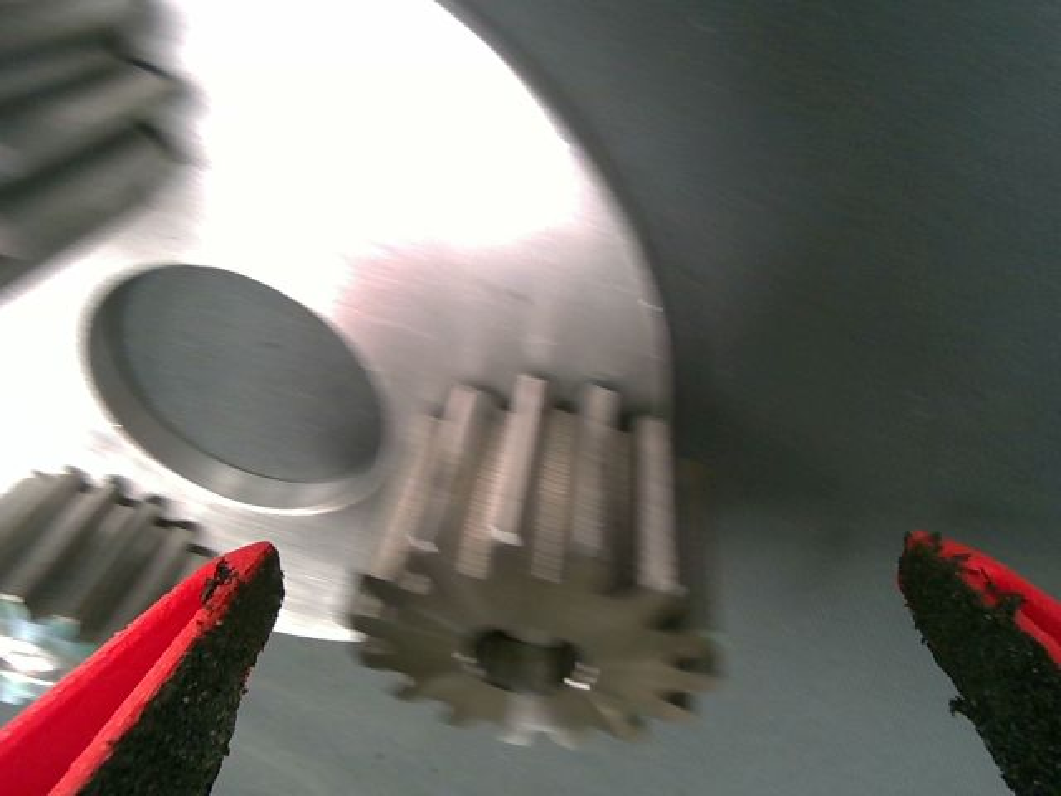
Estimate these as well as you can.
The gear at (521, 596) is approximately 4.1 centimeters in width.
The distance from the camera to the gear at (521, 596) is 7.6 centimeters.
